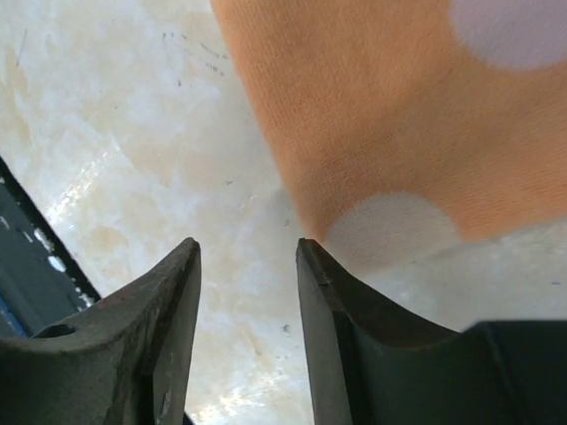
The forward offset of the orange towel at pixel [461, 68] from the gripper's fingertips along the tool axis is 33mm.
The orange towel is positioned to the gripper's right.
